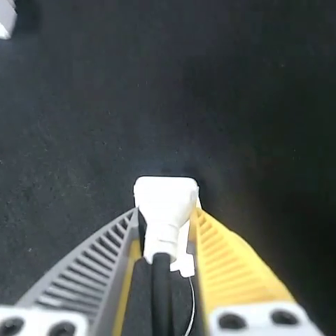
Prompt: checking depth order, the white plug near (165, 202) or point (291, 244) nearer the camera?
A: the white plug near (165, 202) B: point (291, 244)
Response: A

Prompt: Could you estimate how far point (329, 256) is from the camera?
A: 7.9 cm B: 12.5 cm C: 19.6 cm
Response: C

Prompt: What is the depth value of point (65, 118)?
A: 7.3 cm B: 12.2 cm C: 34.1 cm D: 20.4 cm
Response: D

